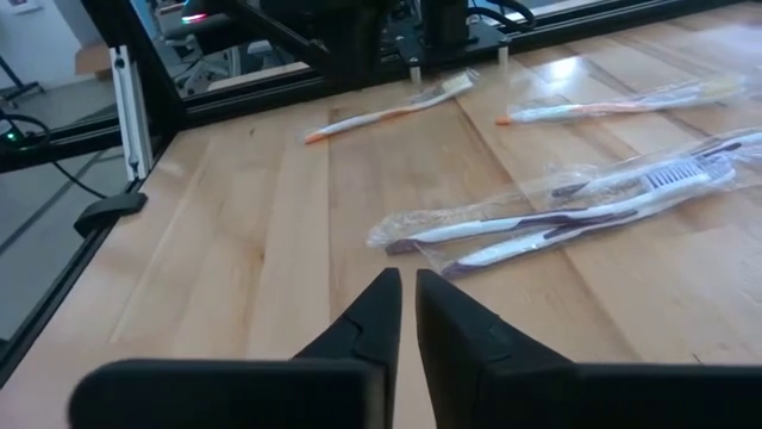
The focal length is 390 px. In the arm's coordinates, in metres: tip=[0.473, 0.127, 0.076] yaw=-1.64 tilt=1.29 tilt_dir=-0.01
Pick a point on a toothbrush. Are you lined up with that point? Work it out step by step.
Toothbrush: pixel (458, 84)
Going straight down, the gripper lands at: (445, 424)
Gap right in the picture ≈ 0.064 m
Gap up in the picture ≈ 0.348 m
Picture right, in the arm's axes = (cos(yaw), sin(yaw)) = (cos(-1.64), sin(-1.64)) = (-0.069, -0.998)
Picture up, in the arm's axes = (-sin(yaw), cos(yaw)) = (0.998, -0.069)
Move = gap right × picture right + gap up × picture up = 0.064 × (-0.069, -0.998) + 0.348 × (0.998, -0.069) = (0.343, -0.088) m
New position = tip + move = (0.473, 0.127) + (0.343, -0.088) = (0.816, 0.039) m
Length of the move = √(0.343² + (-0.088)²) = 0.354 m
Lined up (within 0.02 m)? 0.354 ≥ 0.02, so no
